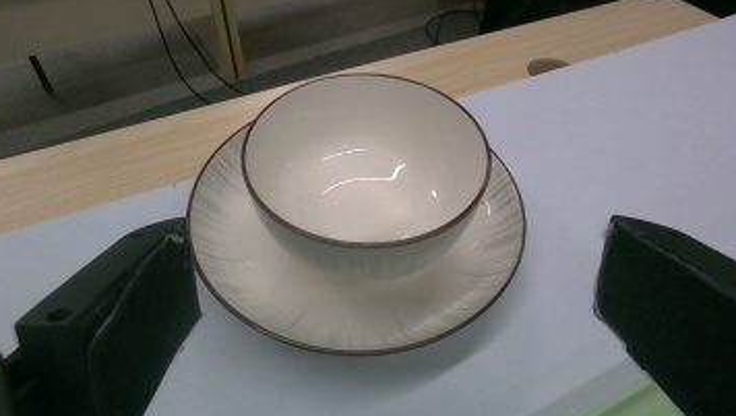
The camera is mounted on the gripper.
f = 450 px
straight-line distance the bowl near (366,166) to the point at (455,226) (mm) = 93
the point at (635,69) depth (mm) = 388
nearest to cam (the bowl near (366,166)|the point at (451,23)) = bowl near (366,166)
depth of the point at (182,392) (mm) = 200
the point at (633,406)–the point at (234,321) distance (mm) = 191
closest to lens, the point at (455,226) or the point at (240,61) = point at (455,226)
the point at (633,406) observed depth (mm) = 206
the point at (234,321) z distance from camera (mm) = 224
